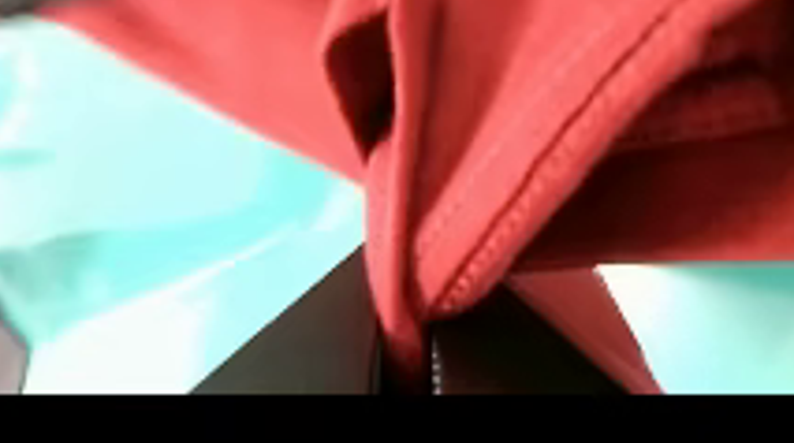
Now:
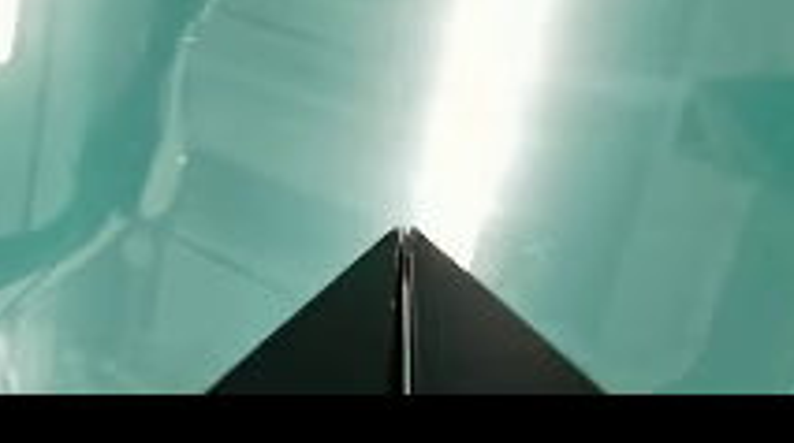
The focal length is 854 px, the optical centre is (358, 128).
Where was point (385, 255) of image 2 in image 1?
on the gripper
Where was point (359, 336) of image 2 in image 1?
on the gripper
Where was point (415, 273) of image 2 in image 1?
on the gripper
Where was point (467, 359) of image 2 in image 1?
on the gripper
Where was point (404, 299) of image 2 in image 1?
on the gripper
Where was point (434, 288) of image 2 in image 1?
on the gripper
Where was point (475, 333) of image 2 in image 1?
on the gripper
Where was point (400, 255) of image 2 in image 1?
on the gripper
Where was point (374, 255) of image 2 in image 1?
on the gripper
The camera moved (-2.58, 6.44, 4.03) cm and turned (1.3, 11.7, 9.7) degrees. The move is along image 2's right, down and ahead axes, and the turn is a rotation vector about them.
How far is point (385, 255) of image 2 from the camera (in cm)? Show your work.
Match in image 1: it moves with the camera, so can't triangulate
Estimated depth ≈ 15.2 cm
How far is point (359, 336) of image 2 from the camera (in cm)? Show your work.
Match in image 1: it moves with the camera, so can't triangulate
Estimated depth ≈ 11.8 cm
